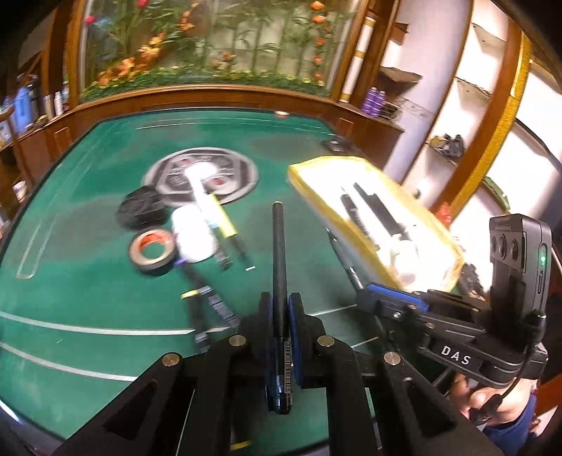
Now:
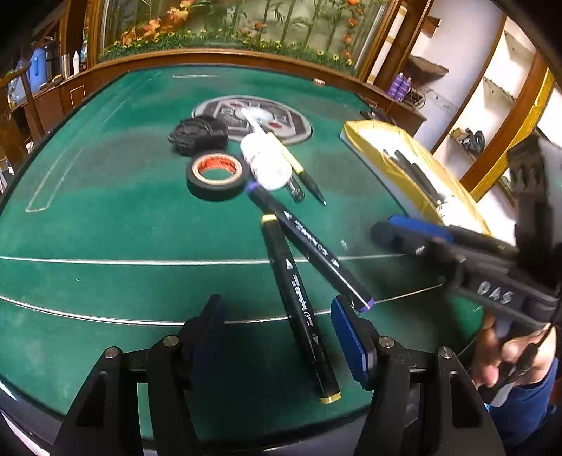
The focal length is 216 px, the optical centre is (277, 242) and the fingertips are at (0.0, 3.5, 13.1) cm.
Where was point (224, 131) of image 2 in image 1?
[162, 202]
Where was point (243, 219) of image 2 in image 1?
[172, 293]
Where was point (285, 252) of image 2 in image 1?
[198, 326]
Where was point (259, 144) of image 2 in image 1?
[186, 218]
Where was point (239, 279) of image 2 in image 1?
[166, 347]
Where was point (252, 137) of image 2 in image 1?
[182, 209]
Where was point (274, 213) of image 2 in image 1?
[195, 288]
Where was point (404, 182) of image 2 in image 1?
[344, 228]
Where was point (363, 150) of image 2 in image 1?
[306, 195]
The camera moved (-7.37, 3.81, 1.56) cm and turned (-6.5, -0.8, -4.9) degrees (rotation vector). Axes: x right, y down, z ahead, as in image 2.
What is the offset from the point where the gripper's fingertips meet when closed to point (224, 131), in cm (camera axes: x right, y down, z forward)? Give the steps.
Same point in image 1: (162, 202)
Lens distortion: too large to triangulate
Depth by eye ~ 21.0 cm
Right of the camera ~ -5.8 cm
Down from the camera ~ -12.1 cm
From the fingertips = (right, down, depth) - fingertips = (-5.8, -12.1, 21.0) - (0.0, 3.5, 13.1) = (-5.8, -15.6, 7.9) cm
Between the fingers? no
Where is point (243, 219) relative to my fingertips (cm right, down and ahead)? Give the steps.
Same point in image 1: (172, 293)
Lens distortion: too large to triangulate
Depth by eye ~ 18.0 cm
Right of the camera = (x - centre x) * depth / focal length = (243 - 277) * 18.0 / 216 = -2.8 cm
Down from the camera = (y - centre y) * depth / focal length = (219 - 242) * 18.0 / 216 = -1.9 cm
From the fingertips = (right, down, depth) - fingertips = (-2.8, -1.9, 18.0) - (0.0, 3.5, 13.1) = (-2.8, -5.4, 4.9) cm
Between the fingers? no
